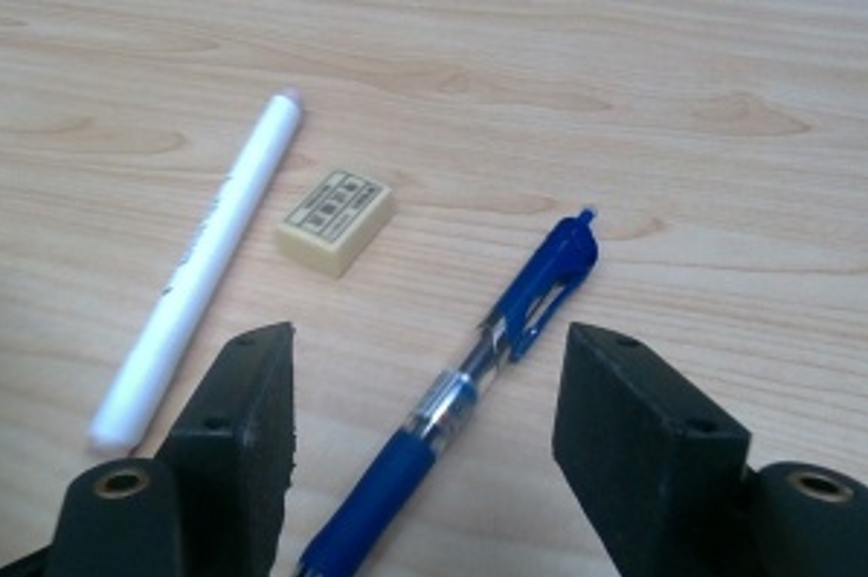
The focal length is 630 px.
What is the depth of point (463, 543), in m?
0.14
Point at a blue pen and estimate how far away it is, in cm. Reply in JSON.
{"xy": [553, 276], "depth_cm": 17.1}
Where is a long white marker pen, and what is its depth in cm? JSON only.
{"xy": [140, 384], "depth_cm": 15.9}
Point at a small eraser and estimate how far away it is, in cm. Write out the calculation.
Location: (329, 227)
Edge pixels: (300, 259), (376, 183)
Size in pixels = √((376 - 300)² + (259 - 183)²) = 107 px
Actual size ≈ 3.4 cm
Distance = focal length × actual size / size in pixels = 630 × 3.4 / 107 = 20.0 cm
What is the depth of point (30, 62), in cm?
27.0
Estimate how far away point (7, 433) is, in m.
0.16
